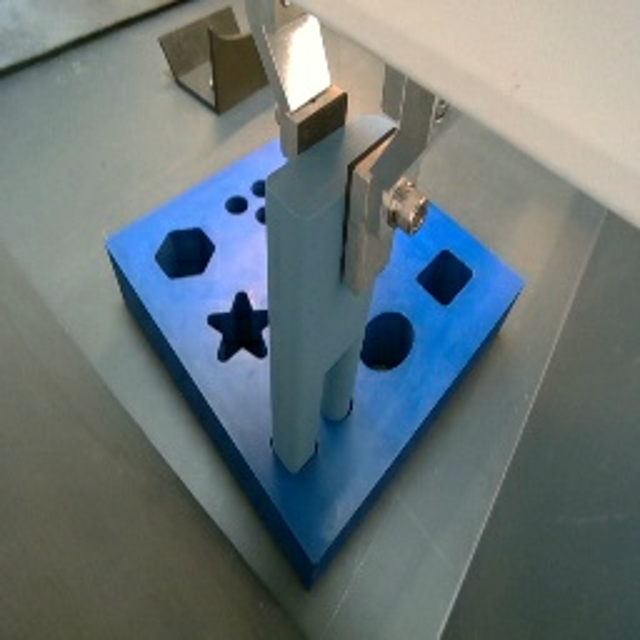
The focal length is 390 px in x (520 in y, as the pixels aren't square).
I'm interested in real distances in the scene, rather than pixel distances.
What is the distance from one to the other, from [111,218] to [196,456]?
21.0 cm

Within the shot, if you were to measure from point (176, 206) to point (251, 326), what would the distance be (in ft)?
0.333

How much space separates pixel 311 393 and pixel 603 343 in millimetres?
228

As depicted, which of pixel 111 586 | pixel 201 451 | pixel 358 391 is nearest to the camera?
pixel 111 586

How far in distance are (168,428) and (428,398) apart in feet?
0.585

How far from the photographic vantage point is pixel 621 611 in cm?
14.6

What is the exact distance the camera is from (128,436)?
254 millimetres

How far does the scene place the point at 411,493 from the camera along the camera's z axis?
26.6 cm

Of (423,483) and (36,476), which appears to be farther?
(423,483)

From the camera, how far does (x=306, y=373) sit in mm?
165

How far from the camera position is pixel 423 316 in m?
0.279

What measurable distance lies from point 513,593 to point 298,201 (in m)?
0.189

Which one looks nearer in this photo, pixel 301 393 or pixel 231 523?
pixel 301 393

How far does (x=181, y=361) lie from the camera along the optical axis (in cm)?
24.6

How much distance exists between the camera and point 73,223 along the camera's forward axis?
365 millimetres

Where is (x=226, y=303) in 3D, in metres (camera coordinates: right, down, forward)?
(-0.059, -0.010, 0.270)

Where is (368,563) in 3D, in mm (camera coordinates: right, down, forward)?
(35, 112, 242)

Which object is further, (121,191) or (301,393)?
(121,191)

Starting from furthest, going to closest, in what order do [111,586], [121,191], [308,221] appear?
[121,191] → [111,586] → [308,221]

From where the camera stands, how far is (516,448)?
0.288 metres

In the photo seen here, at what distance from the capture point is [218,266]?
28.6 centimetres

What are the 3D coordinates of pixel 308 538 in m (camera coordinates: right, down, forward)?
(-0.002, 0.083, 0.201)

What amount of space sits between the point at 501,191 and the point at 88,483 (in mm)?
446
